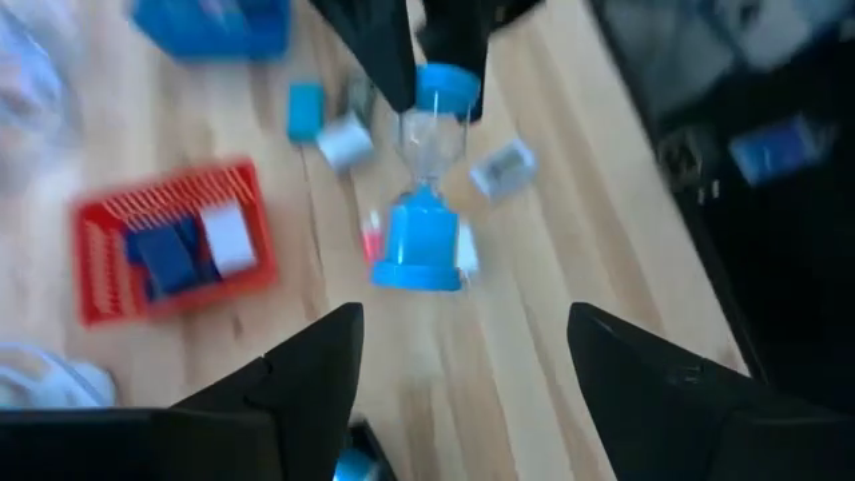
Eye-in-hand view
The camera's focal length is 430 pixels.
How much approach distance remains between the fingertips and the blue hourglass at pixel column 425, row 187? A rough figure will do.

Around 9 cm

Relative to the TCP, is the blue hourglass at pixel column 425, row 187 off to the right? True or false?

False

